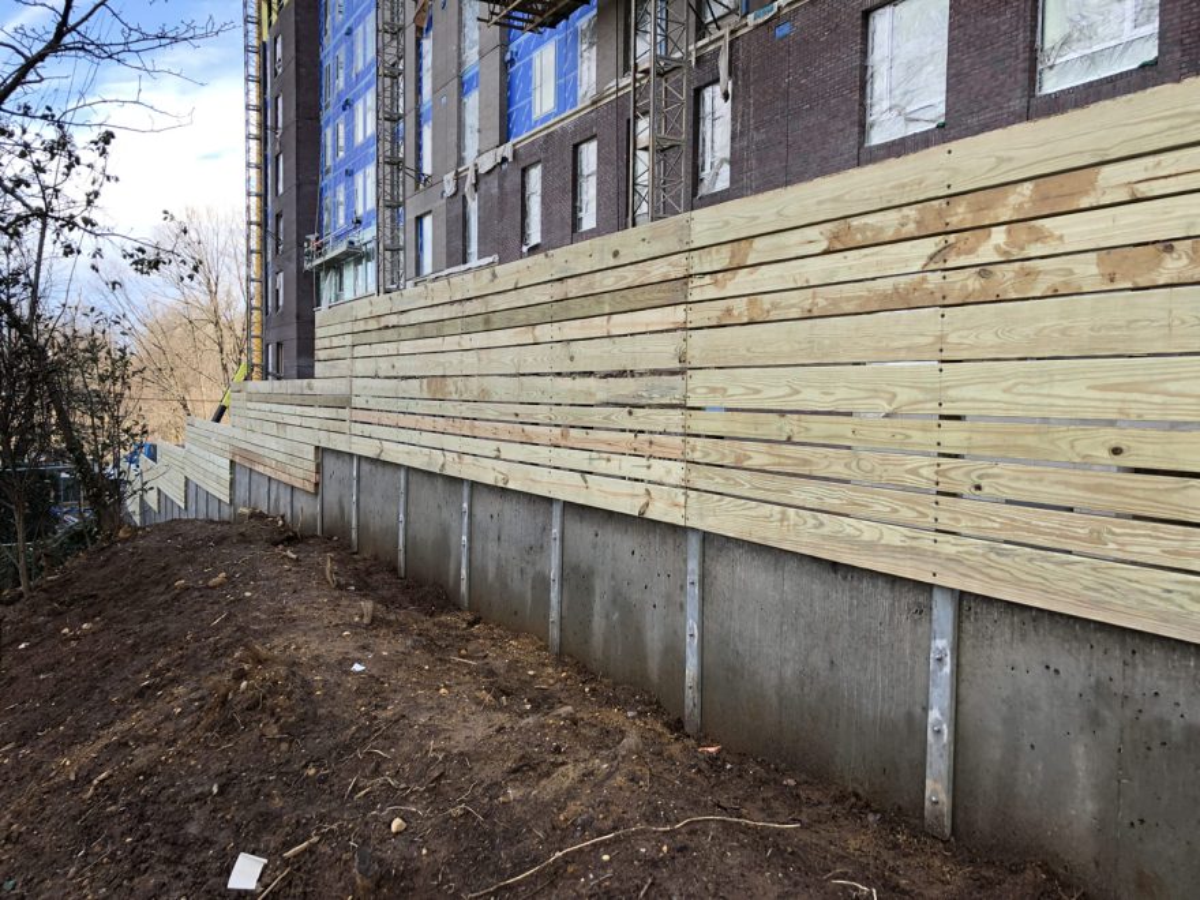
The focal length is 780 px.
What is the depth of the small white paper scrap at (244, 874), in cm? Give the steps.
Endpoints: (253, 854), (240, 890)
True size ≈ 17.1 cm
Size in the image = √((253 - 240)² + (890 - 854)²) = 38 px
Distance from the camera = focal length · true size / size in the image = 780 · 17.1 / 38 = 351.0 cm
